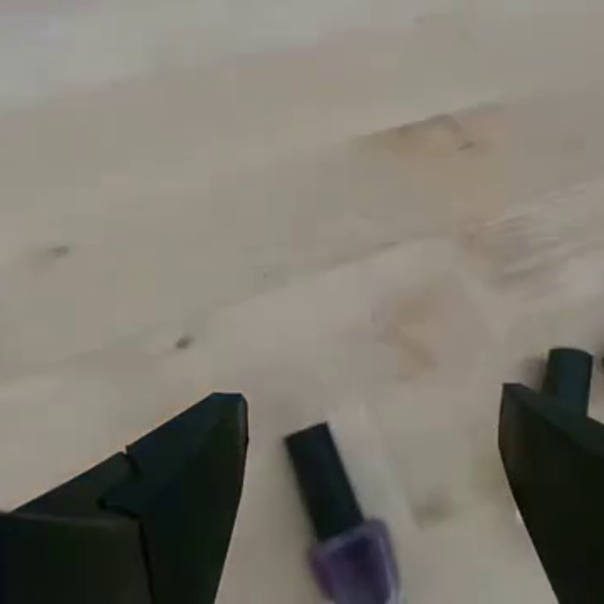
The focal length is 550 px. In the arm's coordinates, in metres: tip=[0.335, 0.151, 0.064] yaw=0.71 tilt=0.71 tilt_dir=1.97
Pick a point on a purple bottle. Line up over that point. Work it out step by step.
Purple bottle: at (338, 524)
Spot straight below the gripper: (301, 432)
Gap right in the picture ≈ 0.010 m
Gap up in the picture ≈ -0.027 m
Picture right, in the arm's axes = (cos(yaw), sin(yaw)) = (cos(0.71), sin(0.71)) = (0.758, 0.652)
Picture up, in the arm's axes = (-sin(yaw), cos(yaw)) = (-0.652, 0.758)
Move = gap right · picture right + gap up · picture up = 0.010 · (0.758, 0.652) + (-0.027) · (-0.652, 0.758) = (0.025, -0.014) m
Target = tip + move = (0.335, 0.151) + (0.025, -0.014) = (0.360, 0.137) m
Length of the move = √(0.025² + (-0.014)²) = 0.029 m
Lined up already (within 0.02 m)? 0.029 ≥ 0.02, so no
